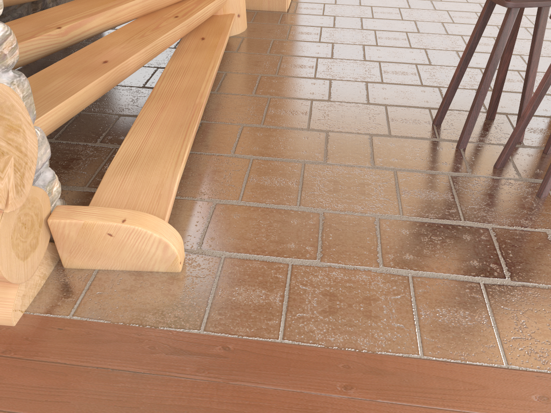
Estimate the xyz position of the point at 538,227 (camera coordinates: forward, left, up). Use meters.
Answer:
(2.34, -1.29, -0.10)

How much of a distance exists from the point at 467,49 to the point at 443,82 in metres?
0.89

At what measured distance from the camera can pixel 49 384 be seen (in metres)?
1.62

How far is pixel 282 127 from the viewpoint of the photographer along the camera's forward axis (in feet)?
10.1

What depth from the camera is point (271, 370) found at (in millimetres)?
1682

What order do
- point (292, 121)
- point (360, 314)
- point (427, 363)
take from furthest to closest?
point (292, 121), point (360, 314), point (427, 363)

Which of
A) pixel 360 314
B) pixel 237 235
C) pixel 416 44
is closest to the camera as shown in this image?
pixel 360 314

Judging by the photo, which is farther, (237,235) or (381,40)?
(381,40)

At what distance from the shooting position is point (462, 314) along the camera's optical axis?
1.90 metres

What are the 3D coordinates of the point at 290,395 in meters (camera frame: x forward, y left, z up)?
(1.61, -0.05, -0.64)

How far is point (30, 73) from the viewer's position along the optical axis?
3642 mm

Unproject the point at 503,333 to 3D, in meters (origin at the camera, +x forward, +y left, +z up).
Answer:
(1.83, -0.88, -0.49)

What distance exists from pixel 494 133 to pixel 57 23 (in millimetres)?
2786

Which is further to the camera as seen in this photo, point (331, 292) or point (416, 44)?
point (416, 44)

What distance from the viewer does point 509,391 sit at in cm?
164

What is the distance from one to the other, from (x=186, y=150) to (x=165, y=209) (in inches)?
19.2

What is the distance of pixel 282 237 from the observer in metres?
2.24

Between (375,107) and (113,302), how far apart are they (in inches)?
87.5

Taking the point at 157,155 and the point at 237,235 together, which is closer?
the point at 237,235

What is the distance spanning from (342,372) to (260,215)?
921 mm

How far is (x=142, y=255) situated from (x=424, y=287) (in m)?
1.19

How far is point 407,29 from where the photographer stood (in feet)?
15.3

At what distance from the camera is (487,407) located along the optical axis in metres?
1.59
